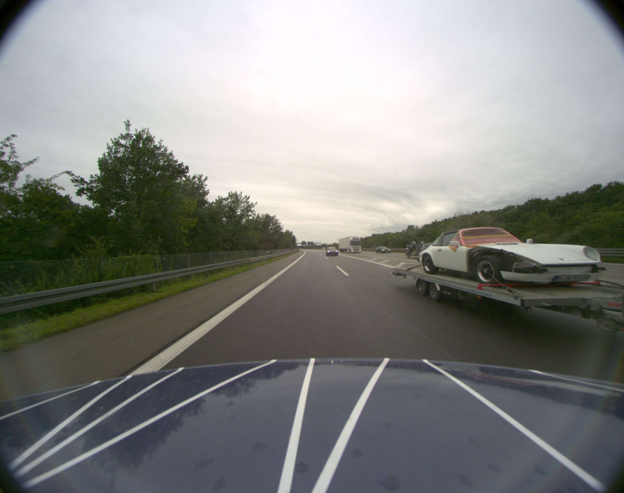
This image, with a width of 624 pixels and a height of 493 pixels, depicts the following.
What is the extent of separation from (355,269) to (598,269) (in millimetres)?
12537

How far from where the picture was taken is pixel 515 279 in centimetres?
349

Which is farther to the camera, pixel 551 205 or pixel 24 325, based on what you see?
pixel 24 325

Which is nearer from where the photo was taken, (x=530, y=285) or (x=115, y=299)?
(x=530, y=285)

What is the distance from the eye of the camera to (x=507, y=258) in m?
3.62

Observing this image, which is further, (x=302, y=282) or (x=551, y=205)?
(x=302, y=282)

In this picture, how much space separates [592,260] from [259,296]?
7.45m

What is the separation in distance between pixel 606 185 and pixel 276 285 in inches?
4942

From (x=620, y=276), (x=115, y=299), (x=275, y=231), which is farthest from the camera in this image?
(x=275, y=231)

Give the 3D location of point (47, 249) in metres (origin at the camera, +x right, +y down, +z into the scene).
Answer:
(-11.27, 0.00, 9.30)

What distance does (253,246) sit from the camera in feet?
129

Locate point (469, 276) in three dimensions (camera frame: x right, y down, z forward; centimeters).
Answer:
(482, 86, 678)

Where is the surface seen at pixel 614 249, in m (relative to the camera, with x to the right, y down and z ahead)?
(3.22, 0.01, 2.34)

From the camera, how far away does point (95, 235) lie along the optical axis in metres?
12.6

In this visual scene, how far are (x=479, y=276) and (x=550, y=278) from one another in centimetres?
370

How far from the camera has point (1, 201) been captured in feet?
30.8

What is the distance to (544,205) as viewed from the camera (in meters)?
3.12

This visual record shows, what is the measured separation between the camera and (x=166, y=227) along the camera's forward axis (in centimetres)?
1183

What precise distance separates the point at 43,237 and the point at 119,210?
173 inches

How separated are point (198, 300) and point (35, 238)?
735 cm

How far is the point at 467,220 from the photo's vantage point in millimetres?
30999

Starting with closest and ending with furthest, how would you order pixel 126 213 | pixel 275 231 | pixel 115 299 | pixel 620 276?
pixel 620 276
pixel 115 299
pixel 126 213
pixel 275 231

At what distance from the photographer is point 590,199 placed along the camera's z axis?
8.44 ft
